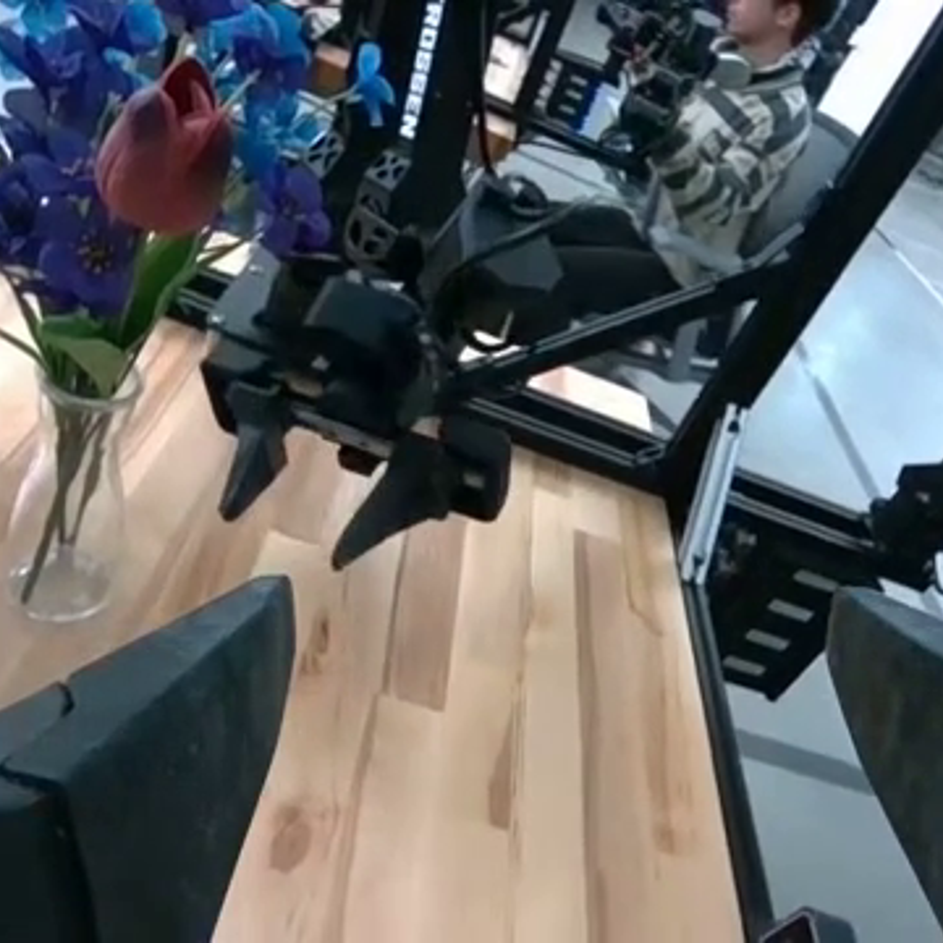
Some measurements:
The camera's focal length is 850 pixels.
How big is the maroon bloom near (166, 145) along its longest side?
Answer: About 5.5 centimetres
